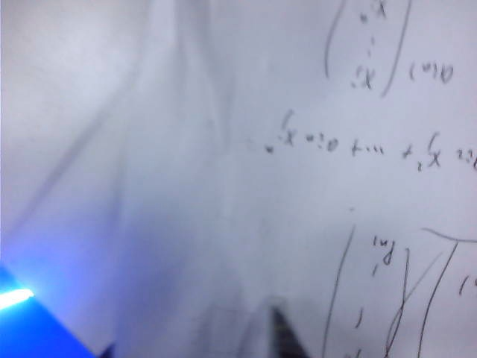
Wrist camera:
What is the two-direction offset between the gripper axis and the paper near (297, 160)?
You'd move 2.6 cm right and 2.8 cm up.
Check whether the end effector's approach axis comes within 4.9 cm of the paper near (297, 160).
yes
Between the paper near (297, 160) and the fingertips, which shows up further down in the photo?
The fingertips are further down in the photo.
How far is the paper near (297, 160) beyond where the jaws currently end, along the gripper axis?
About 3.7 cm, forward only.
